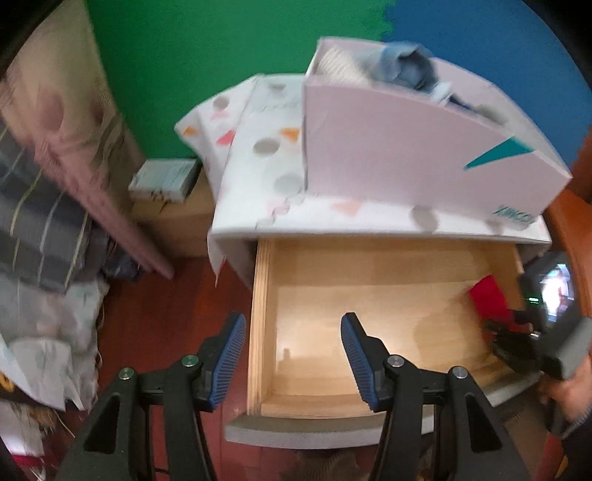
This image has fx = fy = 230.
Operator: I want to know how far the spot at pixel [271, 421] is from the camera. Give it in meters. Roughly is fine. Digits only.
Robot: 0.17
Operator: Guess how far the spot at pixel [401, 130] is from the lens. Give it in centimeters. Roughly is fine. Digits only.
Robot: 13
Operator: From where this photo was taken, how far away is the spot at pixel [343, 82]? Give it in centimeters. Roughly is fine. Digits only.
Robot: 11
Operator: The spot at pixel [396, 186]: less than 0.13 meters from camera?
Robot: No
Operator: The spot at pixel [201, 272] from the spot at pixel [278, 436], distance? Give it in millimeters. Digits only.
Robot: 601
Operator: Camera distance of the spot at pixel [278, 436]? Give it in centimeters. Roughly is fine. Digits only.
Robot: 14
